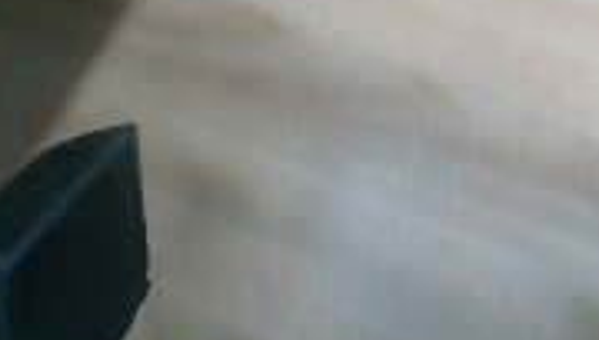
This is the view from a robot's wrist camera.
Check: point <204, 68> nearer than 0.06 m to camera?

No

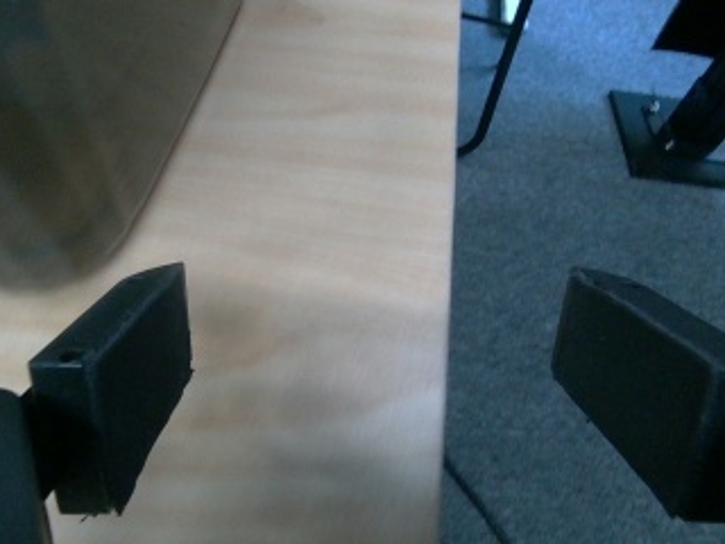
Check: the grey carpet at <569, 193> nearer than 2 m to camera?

Yes

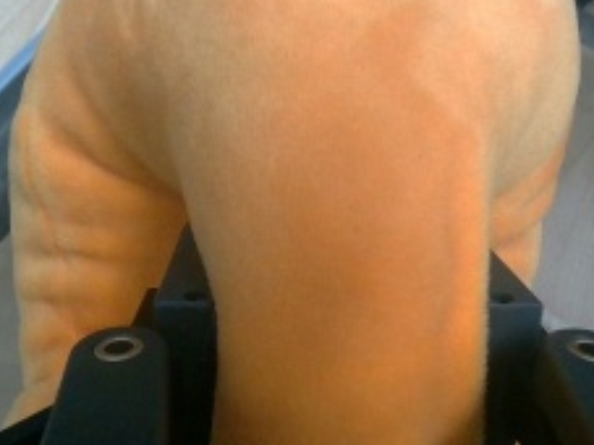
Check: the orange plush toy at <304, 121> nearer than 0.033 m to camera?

No

